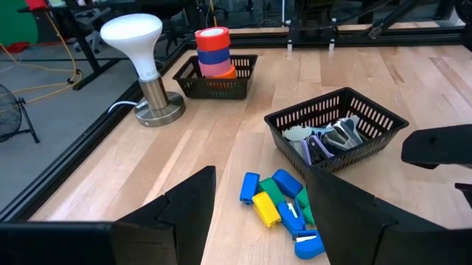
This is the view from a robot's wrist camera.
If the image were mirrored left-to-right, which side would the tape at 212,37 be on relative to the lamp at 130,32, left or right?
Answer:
left
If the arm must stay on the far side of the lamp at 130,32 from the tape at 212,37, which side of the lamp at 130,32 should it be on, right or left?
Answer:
left
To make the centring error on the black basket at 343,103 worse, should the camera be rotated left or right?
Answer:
left
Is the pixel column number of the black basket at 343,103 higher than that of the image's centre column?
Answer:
yes
